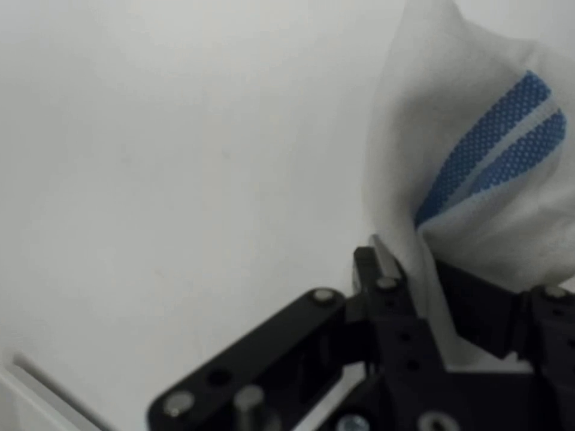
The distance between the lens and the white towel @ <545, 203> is 14.0 cm.
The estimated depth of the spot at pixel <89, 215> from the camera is 40.6 cm.
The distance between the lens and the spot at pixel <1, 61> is 44.5 cm.
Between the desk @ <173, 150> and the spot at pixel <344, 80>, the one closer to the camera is the spot at pixel <344, 80>.
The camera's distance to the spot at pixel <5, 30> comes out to 42.8 cm.
